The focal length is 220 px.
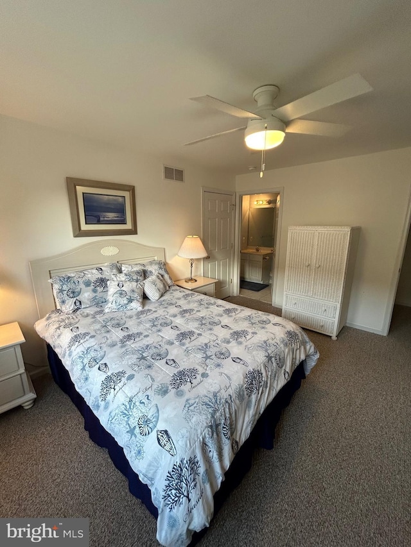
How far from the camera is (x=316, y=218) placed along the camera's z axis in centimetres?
352

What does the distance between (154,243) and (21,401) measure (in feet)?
7.02

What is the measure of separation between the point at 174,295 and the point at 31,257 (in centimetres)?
148

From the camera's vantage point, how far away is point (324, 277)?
3010mm

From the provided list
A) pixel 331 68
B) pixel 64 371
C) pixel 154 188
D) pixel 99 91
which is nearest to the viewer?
pixel 331 68

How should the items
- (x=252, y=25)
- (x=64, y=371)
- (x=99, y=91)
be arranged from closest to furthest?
(x=252, y=25)
(x=99, y=91)
(x=64, y=371)

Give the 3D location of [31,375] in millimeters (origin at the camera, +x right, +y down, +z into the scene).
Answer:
(-1790, 1048, 2279)

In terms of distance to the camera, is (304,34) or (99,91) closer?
(304,34)

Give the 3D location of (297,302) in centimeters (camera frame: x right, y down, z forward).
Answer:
(137, 43, 330)

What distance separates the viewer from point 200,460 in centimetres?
94

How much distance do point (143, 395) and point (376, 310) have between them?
3.41 metres

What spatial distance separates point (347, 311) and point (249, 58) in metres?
3.35

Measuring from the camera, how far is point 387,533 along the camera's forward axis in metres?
1.15

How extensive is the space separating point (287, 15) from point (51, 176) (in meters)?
2.27

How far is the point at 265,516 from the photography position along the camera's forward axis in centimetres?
121

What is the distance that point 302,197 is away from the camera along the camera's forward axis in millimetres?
3596

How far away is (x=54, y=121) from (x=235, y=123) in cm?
165

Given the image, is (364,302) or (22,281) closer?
(22,281)

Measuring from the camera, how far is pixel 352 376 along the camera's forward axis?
7.54 ft

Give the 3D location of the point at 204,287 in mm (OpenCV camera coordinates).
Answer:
(-14, 212, 3332)

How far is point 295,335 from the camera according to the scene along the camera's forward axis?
1764mm

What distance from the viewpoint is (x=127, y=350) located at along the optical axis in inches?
58.7

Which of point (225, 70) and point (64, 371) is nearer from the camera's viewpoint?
point (225, 70)
